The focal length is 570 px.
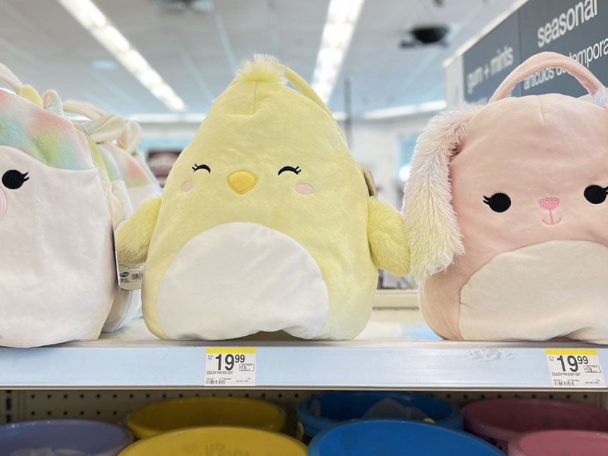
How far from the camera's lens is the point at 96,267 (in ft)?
2.10

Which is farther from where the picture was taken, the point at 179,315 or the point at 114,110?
the point at 114,110

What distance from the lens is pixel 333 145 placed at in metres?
0.68

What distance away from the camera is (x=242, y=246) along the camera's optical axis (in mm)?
607

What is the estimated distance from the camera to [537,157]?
64 centimetres

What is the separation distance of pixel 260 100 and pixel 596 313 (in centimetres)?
43

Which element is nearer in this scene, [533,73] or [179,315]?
[179,315]

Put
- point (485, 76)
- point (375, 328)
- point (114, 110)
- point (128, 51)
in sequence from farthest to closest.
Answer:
point (114, 110)
point (128, 51)
point (485, 76)
point (375, 328)

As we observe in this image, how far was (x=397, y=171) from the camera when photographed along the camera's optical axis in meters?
10.4

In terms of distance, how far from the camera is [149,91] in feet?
23.9

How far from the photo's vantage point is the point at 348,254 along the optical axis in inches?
25.0

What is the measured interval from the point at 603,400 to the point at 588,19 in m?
0.66

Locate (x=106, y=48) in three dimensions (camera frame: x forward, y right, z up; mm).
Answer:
(5385, -1905, 1724)

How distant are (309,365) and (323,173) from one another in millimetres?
215

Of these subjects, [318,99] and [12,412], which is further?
[12,412]

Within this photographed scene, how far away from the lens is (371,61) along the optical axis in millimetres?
6291

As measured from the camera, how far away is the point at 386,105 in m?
8.97

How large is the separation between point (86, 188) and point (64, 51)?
5.48 meters

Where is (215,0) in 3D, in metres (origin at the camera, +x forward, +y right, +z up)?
(4.32, -0.68, 1.74)

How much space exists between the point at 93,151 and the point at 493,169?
479 mm

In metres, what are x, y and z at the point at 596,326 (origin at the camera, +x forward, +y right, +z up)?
(0.62, 0.31, -0.10)

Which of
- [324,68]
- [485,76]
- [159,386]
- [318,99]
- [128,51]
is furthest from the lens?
[324,68]
